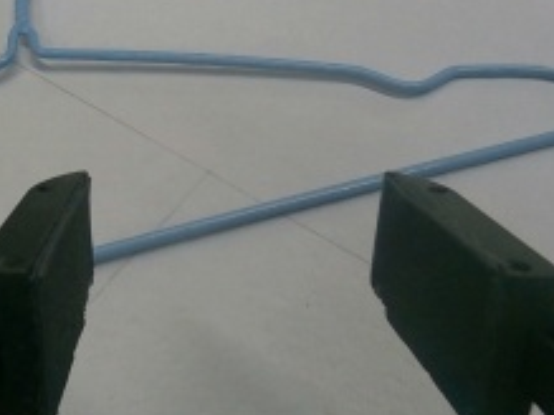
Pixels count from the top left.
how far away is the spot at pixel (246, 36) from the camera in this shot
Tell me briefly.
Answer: 0.227 metres or so.
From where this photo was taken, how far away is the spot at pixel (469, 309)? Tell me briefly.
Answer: Maybe 0.080 metres.
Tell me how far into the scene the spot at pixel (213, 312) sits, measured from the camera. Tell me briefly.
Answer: Somewhere near 0.161 metres.
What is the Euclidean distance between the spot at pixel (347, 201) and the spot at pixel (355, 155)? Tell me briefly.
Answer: Somewhere around 0.019 metres.
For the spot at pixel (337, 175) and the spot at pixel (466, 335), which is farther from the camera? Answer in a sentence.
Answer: The spot at pixel (337, 175) is the farther one.
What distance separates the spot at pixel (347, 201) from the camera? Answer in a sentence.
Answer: It's roughly 0.186 metres from the lens.
